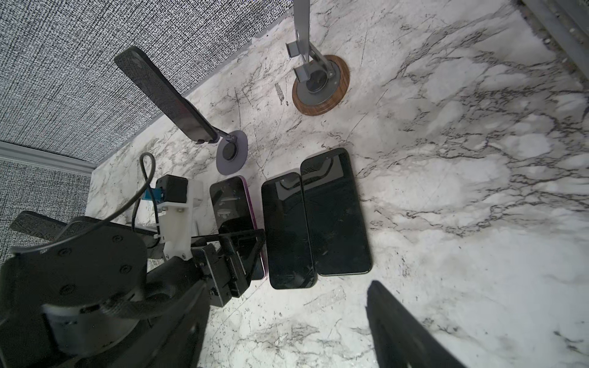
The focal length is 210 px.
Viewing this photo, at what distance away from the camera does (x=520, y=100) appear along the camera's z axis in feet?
0.66

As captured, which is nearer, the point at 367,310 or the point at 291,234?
the point at 367,310

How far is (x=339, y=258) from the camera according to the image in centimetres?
24.7

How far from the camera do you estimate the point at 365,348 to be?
0.22 meters

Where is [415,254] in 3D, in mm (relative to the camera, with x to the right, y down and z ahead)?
(137, 77, 217)

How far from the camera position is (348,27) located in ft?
1.05

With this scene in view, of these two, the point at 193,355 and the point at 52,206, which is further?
the point at 52,206

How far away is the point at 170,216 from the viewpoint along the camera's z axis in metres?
0.24

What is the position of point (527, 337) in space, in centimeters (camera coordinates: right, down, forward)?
(19.7, 12.3, 16.8)

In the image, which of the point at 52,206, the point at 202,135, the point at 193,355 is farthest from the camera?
the point at 52,206

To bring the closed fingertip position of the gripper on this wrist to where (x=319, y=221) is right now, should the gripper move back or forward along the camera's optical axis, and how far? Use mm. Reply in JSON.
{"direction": "forward", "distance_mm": 174}

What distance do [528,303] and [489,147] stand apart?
0.426 feet

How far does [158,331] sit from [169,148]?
0.53 meters

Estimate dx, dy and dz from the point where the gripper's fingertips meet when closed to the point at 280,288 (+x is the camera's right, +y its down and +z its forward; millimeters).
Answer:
(-6, 92, 184)

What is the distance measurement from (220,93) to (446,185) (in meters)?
0.43

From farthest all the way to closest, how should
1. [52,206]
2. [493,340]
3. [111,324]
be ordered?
[52,206] > [493,340] > [111,324]

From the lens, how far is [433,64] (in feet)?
0.81

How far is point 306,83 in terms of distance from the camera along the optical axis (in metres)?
0.32

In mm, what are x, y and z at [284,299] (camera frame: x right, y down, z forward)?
(-2, 157, 280)

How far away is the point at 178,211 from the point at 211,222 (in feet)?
0.50

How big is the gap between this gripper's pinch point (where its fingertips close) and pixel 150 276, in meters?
0.18

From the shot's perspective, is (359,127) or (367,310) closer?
(367,310)

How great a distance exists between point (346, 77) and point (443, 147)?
0.500ft

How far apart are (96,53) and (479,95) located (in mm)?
695

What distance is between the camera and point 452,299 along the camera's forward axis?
195mm

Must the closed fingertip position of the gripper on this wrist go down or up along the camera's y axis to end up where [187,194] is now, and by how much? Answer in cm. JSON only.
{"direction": "up", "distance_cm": 3.0}

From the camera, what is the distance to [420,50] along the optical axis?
0.26m
